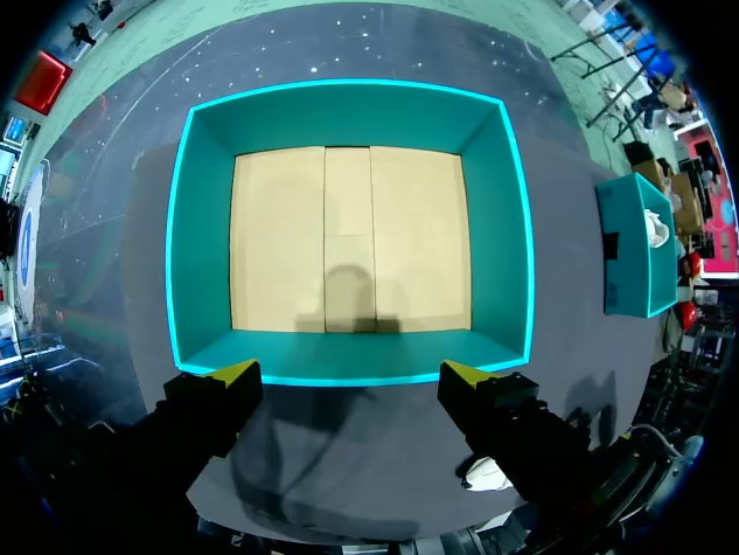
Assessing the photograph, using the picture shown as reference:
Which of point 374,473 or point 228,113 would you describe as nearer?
point 228,113

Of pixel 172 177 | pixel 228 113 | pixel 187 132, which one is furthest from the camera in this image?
pixel 172 177

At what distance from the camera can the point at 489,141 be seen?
0.816 feet

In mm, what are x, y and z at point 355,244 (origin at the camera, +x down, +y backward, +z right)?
(-44, -330, -19)

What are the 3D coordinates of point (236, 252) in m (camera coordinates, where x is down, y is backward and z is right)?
(-0.035, -0.319, -0.192)

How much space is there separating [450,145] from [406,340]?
282 millimetres

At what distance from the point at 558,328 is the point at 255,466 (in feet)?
2.093

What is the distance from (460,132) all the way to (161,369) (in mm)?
631

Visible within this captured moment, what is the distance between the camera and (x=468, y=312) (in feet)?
1.129

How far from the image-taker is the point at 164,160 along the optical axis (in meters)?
0.303

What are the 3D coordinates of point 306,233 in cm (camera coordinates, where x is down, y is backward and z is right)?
(-6.0, -32.5, -8.5)

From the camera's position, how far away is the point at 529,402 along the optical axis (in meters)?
0.061

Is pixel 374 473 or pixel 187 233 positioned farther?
pixel 374 473

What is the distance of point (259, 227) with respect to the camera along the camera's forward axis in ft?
1.051

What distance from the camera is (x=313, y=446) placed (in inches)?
13.30

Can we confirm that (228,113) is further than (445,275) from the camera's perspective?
No

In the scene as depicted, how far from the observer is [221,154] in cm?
26.9

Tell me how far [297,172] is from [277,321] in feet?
0.702

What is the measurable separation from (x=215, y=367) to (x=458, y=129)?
1.310ft

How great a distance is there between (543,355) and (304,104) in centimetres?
54.7

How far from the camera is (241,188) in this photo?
12.43 inches

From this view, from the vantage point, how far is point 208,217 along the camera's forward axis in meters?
0.258

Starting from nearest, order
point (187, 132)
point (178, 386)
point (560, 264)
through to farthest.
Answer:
1. point (178, 386)
2. point (187, 132)
3. point (560, 264)
